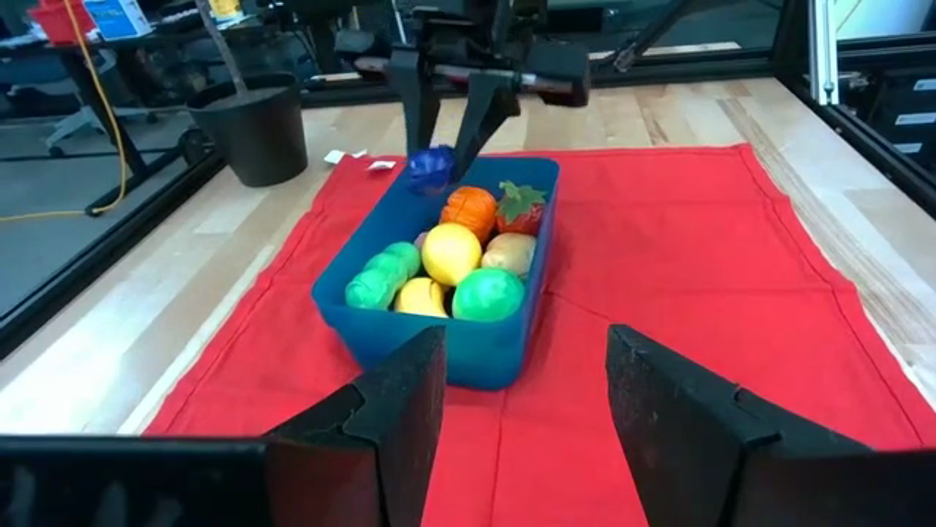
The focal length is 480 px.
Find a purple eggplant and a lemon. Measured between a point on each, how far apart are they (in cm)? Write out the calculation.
Purple eggplant: pixel (426, 170), depth ≈ 32.2 cm
Lemon: pixel (449, 252), depth ≈ 32.8 cm
Offset across the image ≈ 5.8 cm
Depth offset = 32.8 − 32.2 = 0.6 cm
Distance = √(offset across the image² + depth offset²) = √(5.8² + 0.6²) = 5.8 cm
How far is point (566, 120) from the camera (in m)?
0.596
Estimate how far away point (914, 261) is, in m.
0.331
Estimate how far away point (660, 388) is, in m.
0.076
